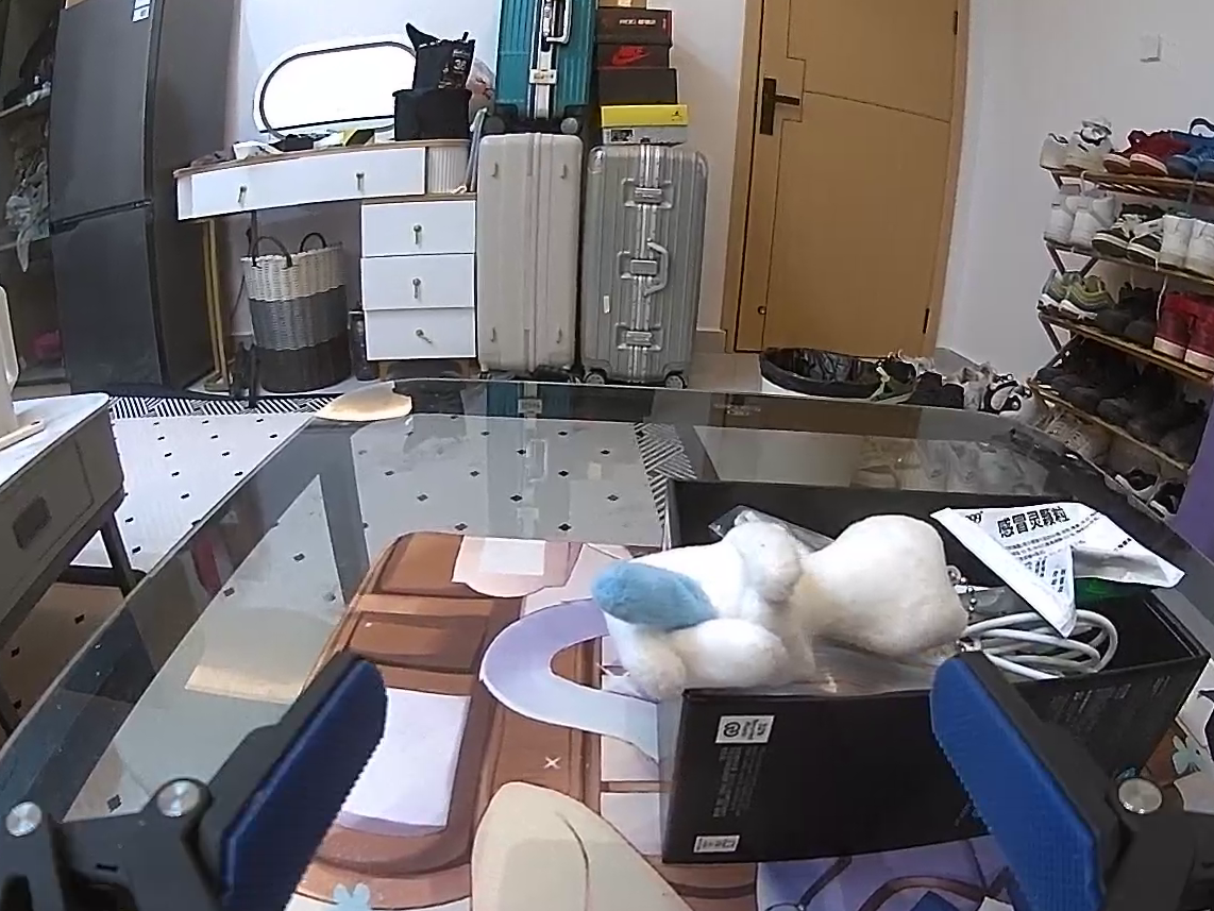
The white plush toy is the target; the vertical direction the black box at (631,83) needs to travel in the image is down.
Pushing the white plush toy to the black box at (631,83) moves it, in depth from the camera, farther
